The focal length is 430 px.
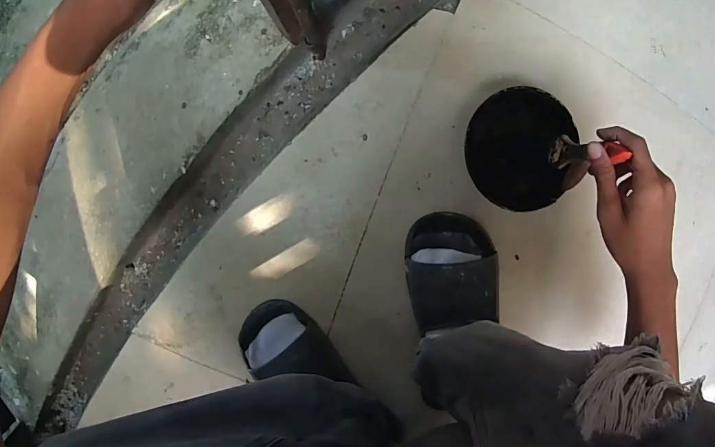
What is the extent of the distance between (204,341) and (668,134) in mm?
734

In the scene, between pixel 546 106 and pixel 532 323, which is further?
pixel 532 323

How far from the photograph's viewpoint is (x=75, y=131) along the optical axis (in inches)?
21.22

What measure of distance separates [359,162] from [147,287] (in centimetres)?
37.8

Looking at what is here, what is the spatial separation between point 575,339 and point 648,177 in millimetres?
354

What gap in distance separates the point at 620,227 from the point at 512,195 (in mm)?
166

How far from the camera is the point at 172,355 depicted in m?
0.536

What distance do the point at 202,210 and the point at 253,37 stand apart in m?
0.244

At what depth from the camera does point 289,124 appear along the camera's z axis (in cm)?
55.8

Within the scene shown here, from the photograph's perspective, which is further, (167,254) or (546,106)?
(167,254)

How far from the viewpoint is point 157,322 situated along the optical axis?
1.731 feet

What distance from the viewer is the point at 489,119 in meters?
0.448

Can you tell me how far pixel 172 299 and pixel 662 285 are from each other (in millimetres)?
563

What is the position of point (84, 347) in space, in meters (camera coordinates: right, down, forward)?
(-0.499, 0.217, 0.618)

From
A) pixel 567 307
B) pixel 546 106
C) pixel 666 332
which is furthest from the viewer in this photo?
pixel 567 307

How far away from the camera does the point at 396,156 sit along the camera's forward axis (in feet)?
1.647

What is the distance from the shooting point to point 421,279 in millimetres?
483

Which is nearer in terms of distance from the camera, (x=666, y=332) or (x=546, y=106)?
(x=666, y=332)

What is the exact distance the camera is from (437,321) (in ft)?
1.575

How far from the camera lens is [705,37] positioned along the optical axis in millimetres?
476

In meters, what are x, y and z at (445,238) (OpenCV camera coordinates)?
(0.100, 0.017, 0.477)

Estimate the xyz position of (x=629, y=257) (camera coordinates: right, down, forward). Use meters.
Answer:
(0.229, 0.031, 0.306)

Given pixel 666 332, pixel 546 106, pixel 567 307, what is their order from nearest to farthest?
pixel 666 332 → pixel 546 106 → pixel 567 307
